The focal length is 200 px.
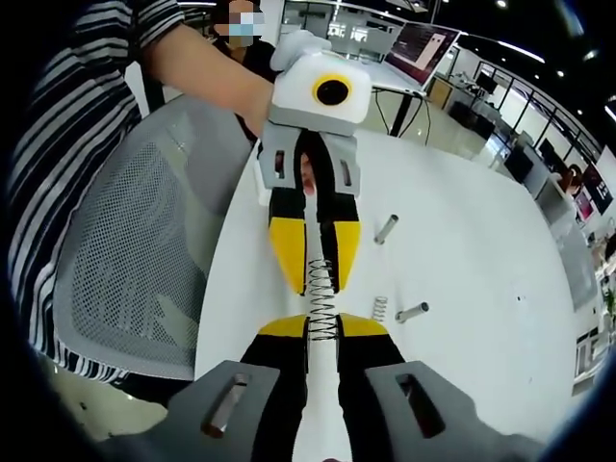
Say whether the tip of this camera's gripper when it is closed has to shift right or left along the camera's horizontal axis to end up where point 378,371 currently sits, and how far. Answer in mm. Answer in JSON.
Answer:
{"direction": "right", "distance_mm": 17}

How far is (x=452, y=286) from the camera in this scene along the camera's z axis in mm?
262

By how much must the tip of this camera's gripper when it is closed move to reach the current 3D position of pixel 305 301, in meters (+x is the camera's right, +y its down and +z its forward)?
(-0.016, 0.026, 0.107)

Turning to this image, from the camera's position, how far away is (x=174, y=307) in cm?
20.1

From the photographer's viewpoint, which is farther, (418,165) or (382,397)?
(418,165)

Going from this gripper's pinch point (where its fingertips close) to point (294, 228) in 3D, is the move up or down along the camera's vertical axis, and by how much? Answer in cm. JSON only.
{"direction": "up", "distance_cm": 6.1}

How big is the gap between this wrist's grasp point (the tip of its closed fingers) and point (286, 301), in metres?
0.114

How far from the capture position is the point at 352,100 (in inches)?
5.00

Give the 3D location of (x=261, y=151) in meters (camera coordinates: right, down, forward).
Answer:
(-0.041, -0.058, 0.143)

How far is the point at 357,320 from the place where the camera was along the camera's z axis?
0.317ft

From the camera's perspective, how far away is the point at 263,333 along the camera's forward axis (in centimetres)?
8.3

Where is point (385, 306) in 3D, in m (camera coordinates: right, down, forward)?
(0.090, 0.101, 0.237)

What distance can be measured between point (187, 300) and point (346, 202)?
23.8cm

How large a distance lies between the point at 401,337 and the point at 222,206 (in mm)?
337

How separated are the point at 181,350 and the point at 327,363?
0.574 ft

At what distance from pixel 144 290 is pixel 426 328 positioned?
1.191 feet

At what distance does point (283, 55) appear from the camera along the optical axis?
11.6 cm

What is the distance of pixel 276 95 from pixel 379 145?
15.97 inches

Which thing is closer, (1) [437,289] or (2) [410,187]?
(1) [437,289]

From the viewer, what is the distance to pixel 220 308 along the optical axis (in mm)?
213

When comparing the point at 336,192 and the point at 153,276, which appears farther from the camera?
the point at 153,276

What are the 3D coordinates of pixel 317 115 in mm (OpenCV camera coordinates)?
(1, -86, 141)

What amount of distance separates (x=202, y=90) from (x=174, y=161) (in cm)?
11.0

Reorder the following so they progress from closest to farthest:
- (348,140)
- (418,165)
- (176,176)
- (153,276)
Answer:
(348,140) < (153,276) < (176,176) < (418,165)

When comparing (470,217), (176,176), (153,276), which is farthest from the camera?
(470,217)

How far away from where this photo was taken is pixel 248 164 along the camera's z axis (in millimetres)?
366

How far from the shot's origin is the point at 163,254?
20.9 centimetres
